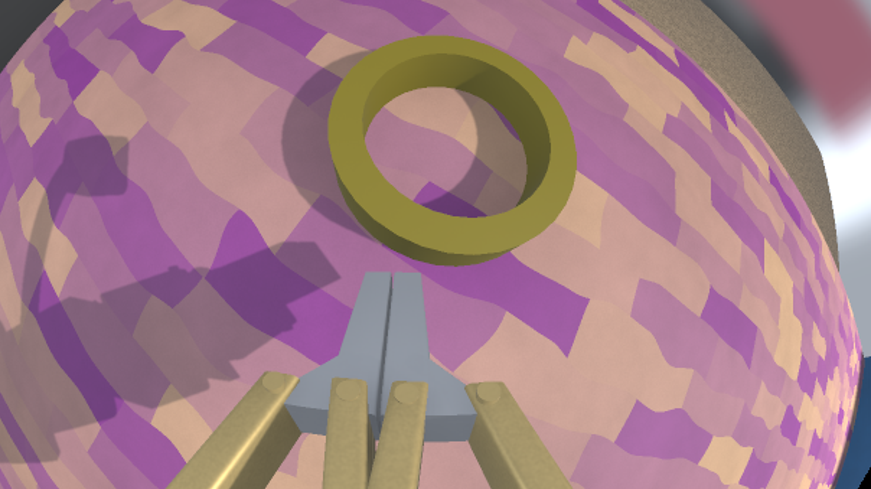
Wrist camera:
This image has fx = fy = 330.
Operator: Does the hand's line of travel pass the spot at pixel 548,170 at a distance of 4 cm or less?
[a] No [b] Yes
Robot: a
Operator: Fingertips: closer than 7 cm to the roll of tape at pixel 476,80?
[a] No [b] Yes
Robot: a
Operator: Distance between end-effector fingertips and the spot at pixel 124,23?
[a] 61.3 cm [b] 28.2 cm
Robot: b
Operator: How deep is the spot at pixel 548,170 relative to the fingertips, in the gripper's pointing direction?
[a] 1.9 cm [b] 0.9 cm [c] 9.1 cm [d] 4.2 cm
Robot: d
